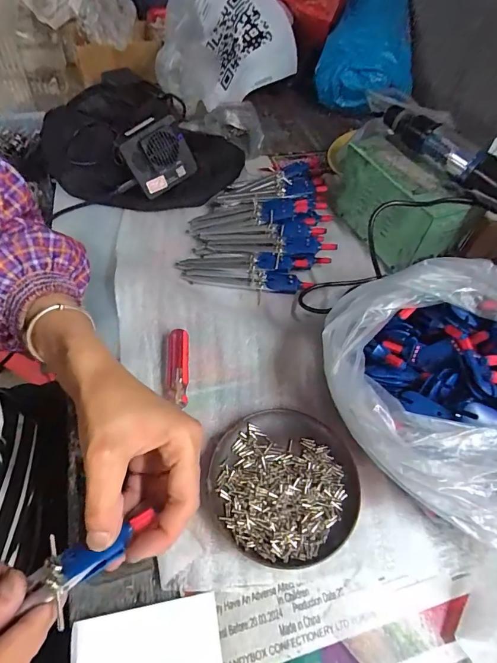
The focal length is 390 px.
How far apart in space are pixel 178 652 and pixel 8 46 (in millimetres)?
1351

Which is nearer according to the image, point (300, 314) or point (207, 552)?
point (207, 552)

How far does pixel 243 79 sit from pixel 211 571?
0.744 metres

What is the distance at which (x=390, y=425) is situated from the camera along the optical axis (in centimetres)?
26.6

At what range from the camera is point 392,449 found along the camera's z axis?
0.270 m

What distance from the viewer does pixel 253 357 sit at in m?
0.387

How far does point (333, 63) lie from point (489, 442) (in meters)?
0.684

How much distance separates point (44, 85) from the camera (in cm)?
106.9

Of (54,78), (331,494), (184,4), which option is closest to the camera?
(331,494)

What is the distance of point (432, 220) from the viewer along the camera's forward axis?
410mm

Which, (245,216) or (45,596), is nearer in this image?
(45,596)

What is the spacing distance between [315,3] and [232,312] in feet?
2.098

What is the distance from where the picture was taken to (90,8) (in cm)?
68.4

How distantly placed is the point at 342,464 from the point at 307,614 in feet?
0.354

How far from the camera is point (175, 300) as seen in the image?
0.416 meters

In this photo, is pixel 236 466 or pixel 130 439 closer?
pixel 130 439

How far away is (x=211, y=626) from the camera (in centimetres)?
26.1

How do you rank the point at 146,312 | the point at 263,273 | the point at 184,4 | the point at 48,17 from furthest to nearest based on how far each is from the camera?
the point at 48,17 → the point at 184,4 → the point at 263,273 → the point at 146,312

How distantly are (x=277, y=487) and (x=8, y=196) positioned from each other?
1.041 feet

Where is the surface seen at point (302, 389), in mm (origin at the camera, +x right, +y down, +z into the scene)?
(50, 54, 359)

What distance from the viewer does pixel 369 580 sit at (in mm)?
279

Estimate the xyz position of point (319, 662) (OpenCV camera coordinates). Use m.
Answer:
(0.047, 0.218, 0.255)

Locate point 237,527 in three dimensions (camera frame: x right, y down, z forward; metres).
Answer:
(-0.008, 0.145, 0.286)
